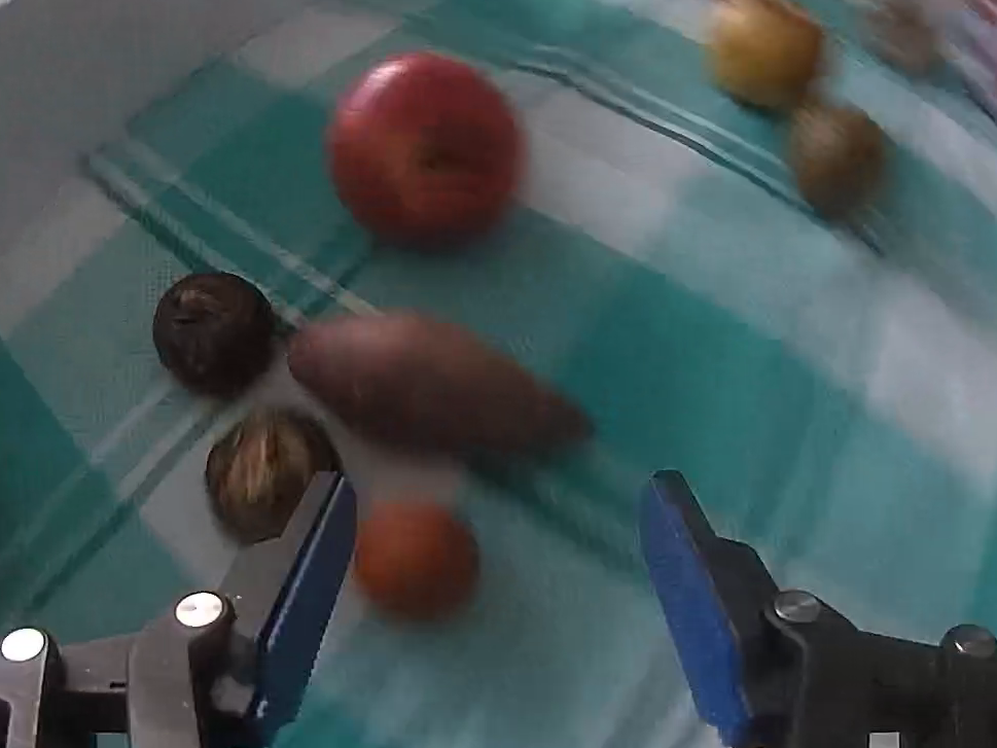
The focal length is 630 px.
### Is the apple @ 424,146's width under 34 millimetres? Write 1 for yes and 0 for no.
0

### depth from camera for the apple @ 424,146
Spell it out.
One hundred eighty-six millimetres

